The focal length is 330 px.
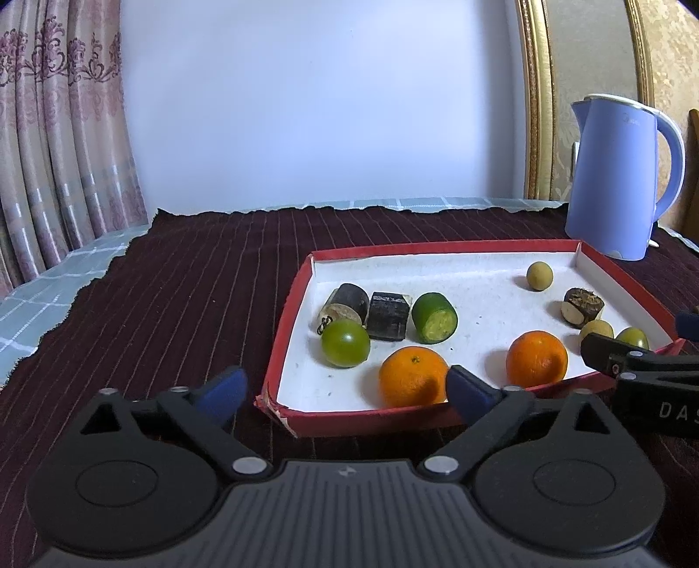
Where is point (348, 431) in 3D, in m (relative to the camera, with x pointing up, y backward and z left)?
(-0.077, -0.168, -0.001)

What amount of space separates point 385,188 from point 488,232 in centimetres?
48.1

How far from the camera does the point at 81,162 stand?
28.51 inches

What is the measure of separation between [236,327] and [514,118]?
2.737 ft

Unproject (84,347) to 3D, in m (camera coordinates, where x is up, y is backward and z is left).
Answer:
(-0.060, -0.260, 0.277)

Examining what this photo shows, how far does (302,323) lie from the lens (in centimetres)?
26.3

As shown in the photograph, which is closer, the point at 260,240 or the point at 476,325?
the point at 476,325

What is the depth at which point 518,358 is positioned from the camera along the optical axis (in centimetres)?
18.3

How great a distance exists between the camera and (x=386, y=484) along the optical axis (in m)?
0.05

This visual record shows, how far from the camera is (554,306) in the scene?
0.26 meters

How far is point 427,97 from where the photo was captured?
2.360 feet

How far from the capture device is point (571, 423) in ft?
0.21

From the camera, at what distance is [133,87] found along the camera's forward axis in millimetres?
782

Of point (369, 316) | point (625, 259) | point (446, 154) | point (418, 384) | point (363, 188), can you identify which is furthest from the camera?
point (363, 188)

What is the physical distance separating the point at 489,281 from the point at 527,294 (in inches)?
1.71

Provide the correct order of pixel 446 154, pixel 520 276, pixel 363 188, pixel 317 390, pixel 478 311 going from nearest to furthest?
pixel 317 390 → pixel 478 311 → pixel 520 276 → pixel 446 154 → pixel 363 188

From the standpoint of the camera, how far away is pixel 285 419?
0.522 ft

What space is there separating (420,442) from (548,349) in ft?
0.33

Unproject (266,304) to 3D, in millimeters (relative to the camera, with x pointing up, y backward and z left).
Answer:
(-14, -312, 79)

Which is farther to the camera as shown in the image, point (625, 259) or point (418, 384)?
point (625, 259)

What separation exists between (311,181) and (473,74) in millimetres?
543

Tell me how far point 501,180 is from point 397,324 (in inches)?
29.50

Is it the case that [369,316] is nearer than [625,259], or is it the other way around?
[369,316]
